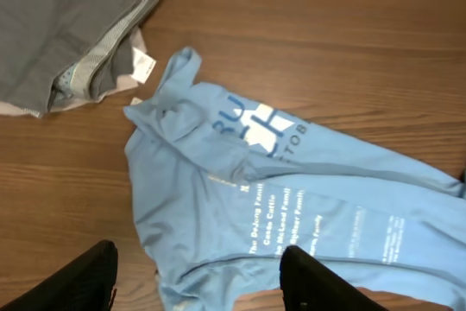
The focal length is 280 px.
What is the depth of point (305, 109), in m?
0.415
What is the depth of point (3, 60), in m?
0.314
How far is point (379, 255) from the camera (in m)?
0.427
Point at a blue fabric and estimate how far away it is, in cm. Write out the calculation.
Location: (255, 182)
Edges: (131, 179), (454, 178)
Apparent size = sqrt((454 - 131)^2 + (179 - 178)^2) = 323 px
Actual size: about 48.9 cm
Depth = focal length * actual size / apparent size = 280 * 48.9 / 323 = 42.4 cm
